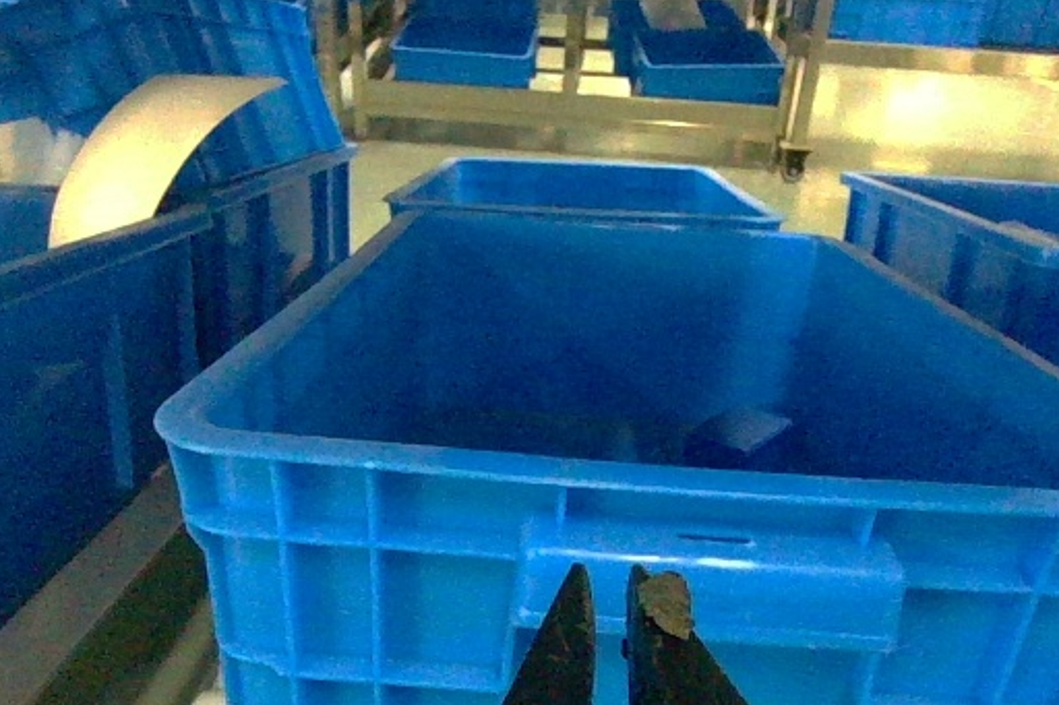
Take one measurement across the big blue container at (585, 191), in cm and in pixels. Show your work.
Actual span ≈ 31.7 cm
Edge pixels: (406, 185), (752, 197)
Span in pixels = sqrt((752 - 406)^2 + (197 - 185)^2) = 346 px
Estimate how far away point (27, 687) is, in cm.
33.5
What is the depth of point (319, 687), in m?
0.258
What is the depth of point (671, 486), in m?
0.215
